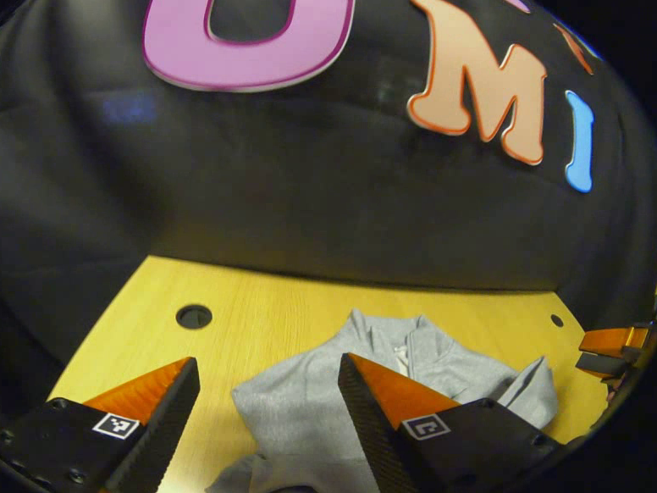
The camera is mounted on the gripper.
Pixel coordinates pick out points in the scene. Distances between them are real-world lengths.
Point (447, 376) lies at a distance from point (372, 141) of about 35.7 cm.
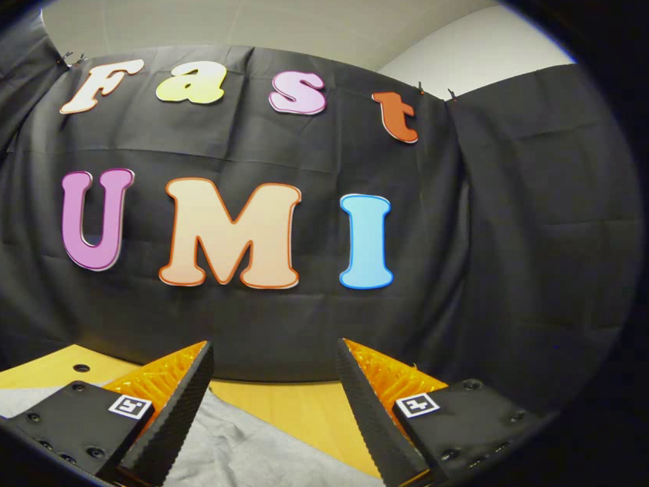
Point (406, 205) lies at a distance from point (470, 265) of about 38.4 cm.
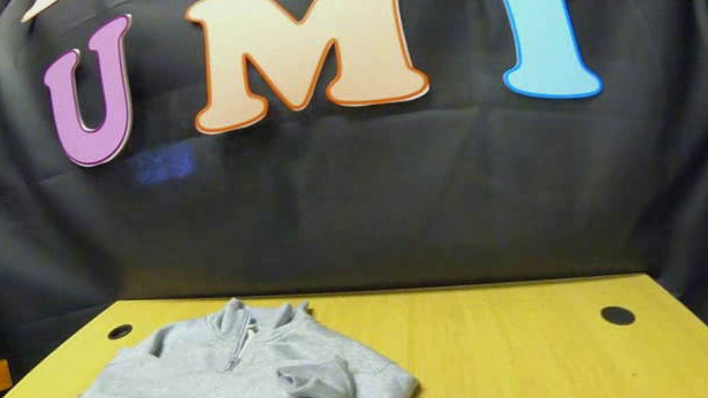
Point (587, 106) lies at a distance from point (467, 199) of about 28.3 cm.
